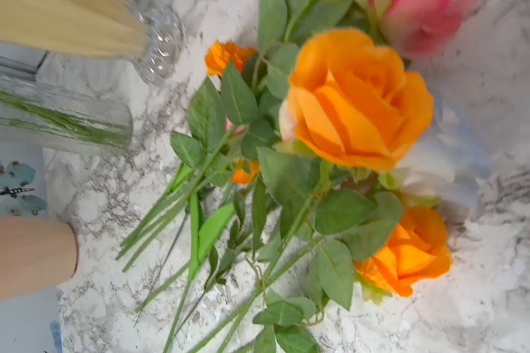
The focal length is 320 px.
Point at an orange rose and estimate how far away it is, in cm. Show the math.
Position in the image: (414, 256)
Edges: (380, 288), (444, 223)
Size in pixels = √((444 − 380)² + (288 − 223)²) = 91 px
True size ≈ 5.6 cm
Depth = focal length × true size ÷ size in pixels = 320 × 5.6 ÷ 91 = 19.7 cm
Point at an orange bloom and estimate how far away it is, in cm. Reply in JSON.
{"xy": [243, 177], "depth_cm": 30.0}
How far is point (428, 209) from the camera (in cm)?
20.2
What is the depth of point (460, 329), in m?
0.212
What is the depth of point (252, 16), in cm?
32.1
